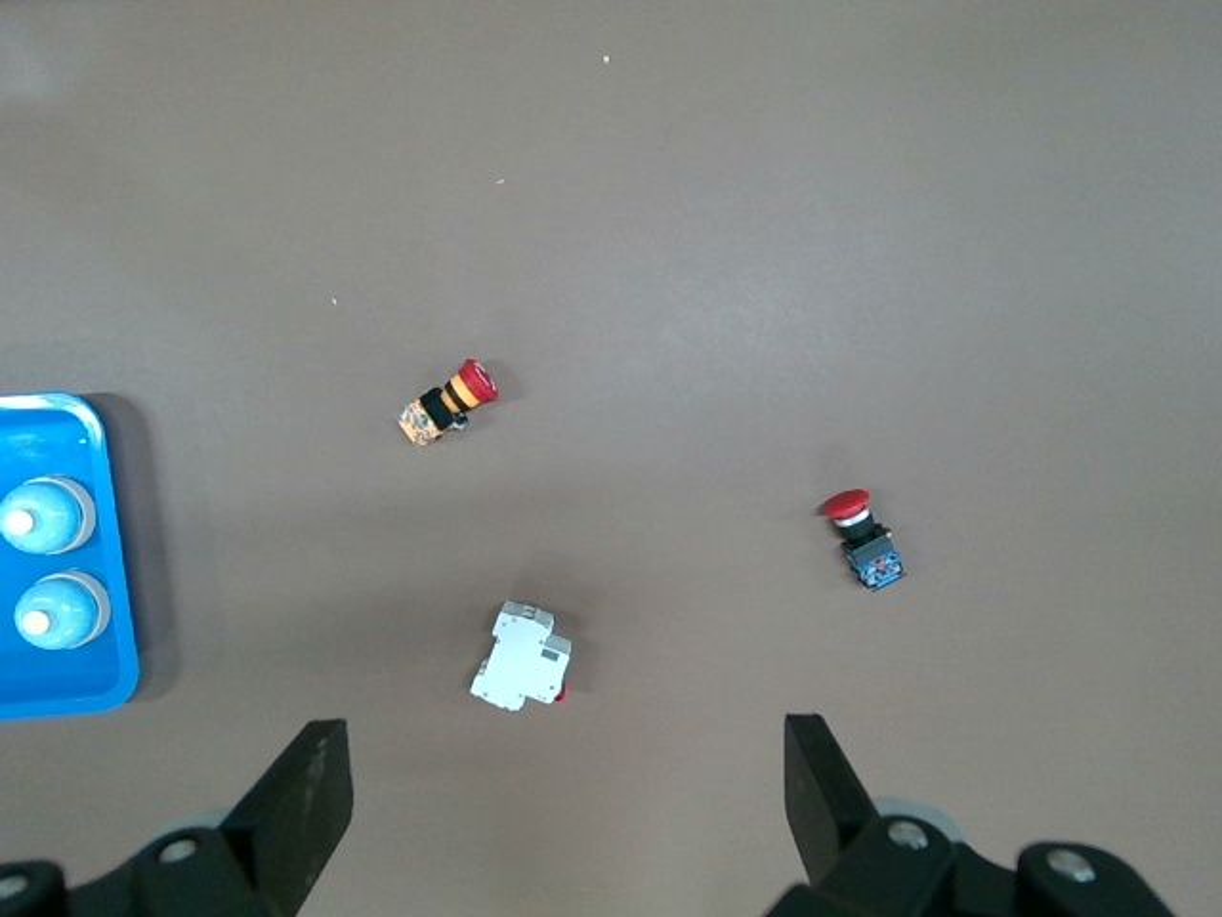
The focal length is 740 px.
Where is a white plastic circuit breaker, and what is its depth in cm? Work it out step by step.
Position in the image: (527, 660)
Edge pixels: (508, 710), (546, 612)
Size in the image = √((546 − 508)² + (710 − 612)²) = 105 px
True size ≈ 8.5 cm
Distance from the camera = focal length × true size ÷ size in the image = 740 × 8.5 ÷ 105 = 59.9 cm
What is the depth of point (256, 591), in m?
0.626
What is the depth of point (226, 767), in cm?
64.2
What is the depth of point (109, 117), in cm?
58.6
